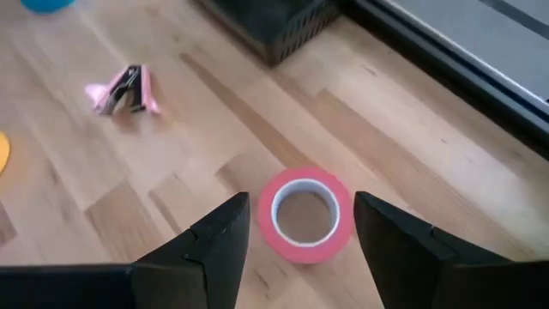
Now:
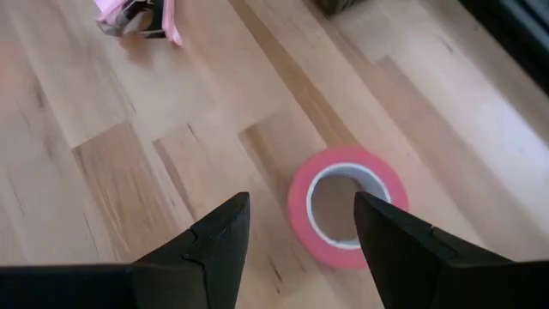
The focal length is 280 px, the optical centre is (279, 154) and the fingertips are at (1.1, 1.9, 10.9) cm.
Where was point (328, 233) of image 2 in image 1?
[296, 238]
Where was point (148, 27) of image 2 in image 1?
[132, 103]
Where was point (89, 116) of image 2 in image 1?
[94, 182]
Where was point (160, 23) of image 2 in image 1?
[140, 99]
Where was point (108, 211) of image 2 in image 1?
[119, 257]
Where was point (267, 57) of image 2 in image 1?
[228, 108]
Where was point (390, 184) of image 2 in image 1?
[338, 188]
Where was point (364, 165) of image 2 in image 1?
[316, 178]
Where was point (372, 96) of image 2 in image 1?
[317, 122]
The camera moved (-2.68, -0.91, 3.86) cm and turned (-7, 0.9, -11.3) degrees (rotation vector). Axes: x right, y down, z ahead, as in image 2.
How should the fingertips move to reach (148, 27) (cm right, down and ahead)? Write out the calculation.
In image 1: (132, 103)
Lens distortion: small, but the point shifts too little to triangulate reliably
Depth by eye: about 17.8 cm
Right of the camera = (x - centre x) * depth / focal length = (148 - 279) * 17.8 / 280 = -8.3 cm
Down from the camera = (y - centre y) * depth / focal length = (27 - 154) * 17.8 / 280 = -8.1 cm
From the fingertips = (right, down, depth) - fingertips = (-8.3, -8.1, 17.8) - (1.1, 1.9, 10.9) = (-9.4, -10.0, 6.9) cm
Is that point where the fingertips would close? no
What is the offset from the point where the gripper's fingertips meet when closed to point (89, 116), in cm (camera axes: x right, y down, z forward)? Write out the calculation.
In image 1: (94, 182)
Lens distortion: small
Corrected for the turn = (94, 182) rotated by (7, -0.9, 11.3) degrees = (88, 110)
Parallax in y = 110 - 116 = -6 px, too small to triangulate
Depth by eye: about 17.5 cm
Right of the camera: about -12.1 cm
Down from the camera: about -2.4 cm
From the fingertips = (right, down, depth) - fingertips = (-12.1, -2.4, 17.5) - (1.1, 1.9, 10.9) = (-13.2, -4.3, 6.6) cm
Is that point where the fingertips would close? no
